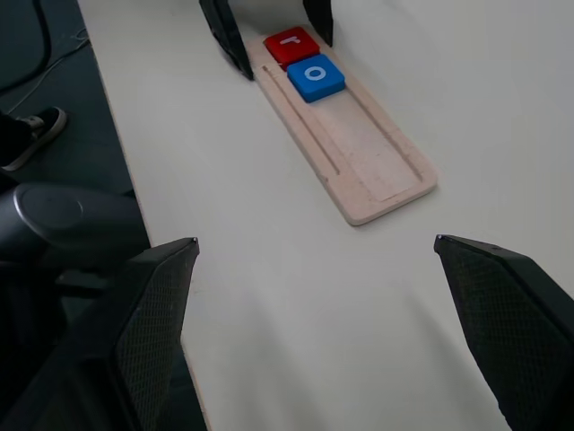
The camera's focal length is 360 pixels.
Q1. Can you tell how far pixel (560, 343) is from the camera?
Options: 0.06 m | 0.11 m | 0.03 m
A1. 0.06 m

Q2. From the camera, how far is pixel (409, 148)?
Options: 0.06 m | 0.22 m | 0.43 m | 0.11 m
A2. 0.22 m

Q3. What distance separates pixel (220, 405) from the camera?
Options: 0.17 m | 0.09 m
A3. 0.17 m

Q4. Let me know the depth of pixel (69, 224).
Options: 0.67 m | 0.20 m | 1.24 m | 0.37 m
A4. 0.37 m

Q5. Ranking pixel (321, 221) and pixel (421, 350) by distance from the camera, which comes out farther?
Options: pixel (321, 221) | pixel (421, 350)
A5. pixel (321, 221)

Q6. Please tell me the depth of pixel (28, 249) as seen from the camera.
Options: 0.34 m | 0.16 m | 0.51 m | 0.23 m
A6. 0.34 m

